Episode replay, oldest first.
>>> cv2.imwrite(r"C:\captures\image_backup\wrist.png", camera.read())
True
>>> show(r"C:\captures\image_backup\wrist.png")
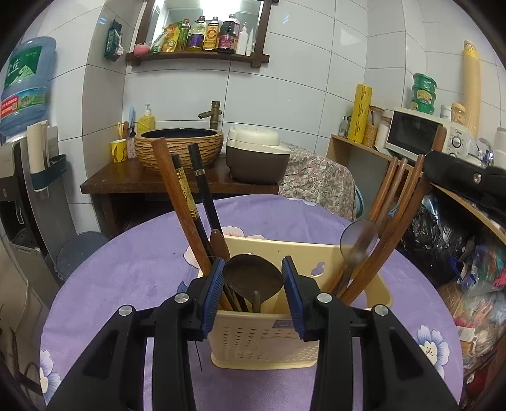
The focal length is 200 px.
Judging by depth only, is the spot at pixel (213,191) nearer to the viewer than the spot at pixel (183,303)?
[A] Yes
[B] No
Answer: B
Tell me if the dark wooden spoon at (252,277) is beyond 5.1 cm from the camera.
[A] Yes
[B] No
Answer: A
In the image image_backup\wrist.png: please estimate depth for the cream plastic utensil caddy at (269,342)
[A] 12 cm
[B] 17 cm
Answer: A
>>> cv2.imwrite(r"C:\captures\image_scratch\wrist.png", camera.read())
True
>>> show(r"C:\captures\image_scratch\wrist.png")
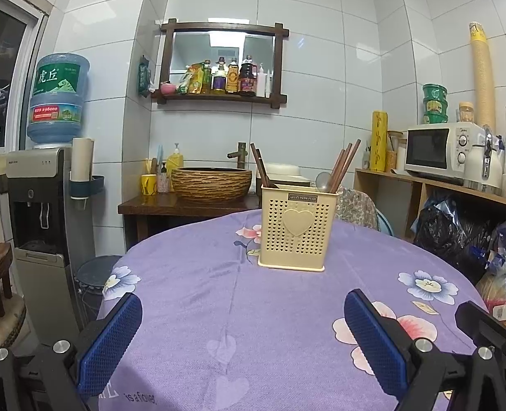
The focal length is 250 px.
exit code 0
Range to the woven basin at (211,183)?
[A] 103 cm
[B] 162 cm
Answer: A
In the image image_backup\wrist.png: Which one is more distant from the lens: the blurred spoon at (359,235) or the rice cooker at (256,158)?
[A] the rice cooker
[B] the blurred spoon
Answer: A
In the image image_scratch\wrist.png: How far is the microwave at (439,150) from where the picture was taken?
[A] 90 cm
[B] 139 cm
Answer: A
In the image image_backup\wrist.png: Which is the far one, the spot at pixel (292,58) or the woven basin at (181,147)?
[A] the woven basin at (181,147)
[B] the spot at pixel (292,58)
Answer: B
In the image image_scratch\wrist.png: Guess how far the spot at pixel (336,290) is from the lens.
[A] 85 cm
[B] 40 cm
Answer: B
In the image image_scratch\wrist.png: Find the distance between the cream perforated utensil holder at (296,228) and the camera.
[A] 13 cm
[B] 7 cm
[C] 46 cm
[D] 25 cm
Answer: C
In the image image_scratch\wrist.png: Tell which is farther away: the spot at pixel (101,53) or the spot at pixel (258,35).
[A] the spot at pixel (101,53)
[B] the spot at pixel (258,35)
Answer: B
